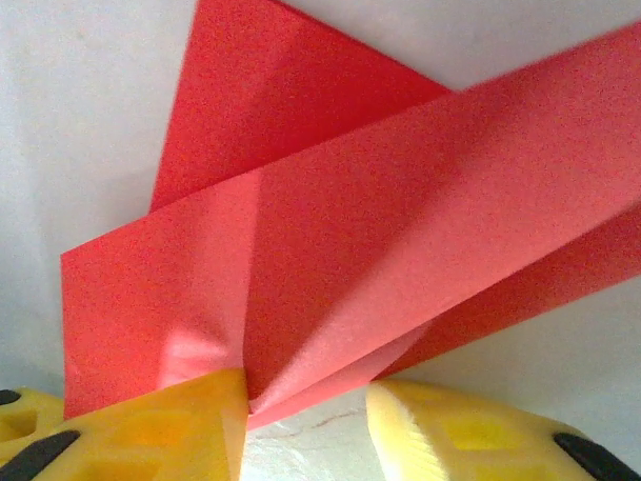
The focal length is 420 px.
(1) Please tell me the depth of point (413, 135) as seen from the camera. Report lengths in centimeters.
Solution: 6.4 cm.
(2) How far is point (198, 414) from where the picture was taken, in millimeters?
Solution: 70 mm.
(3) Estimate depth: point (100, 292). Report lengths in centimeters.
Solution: 10.3 cm.
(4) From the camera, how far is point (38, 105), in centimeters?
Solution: 9.0 cm.
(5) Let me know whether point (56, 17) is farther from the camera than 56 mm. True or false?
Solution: True.
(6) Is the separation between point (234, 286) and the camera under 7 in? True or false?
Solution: True.
